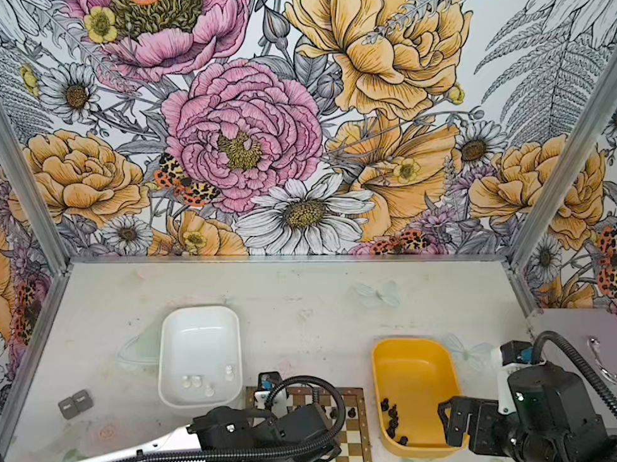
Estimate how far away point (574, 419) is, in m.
0.48
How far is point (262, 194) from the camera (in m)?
1.14
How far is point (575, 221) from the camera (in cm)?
106.8
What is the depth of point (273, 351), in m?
1.06
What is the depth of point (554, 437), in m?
0.50
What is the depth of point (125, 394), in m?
1.01
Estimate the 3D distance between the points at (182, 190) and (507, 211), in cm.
79.5
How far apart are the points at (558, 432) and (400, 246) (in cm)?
83.8
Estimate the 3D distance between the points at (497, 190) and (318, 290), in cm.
48.5
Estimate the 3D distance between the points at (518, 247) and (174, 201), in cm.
88.5
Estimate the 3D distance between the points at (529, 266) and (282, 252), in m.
0.65
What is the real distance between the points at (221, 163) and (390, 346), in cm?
54.5
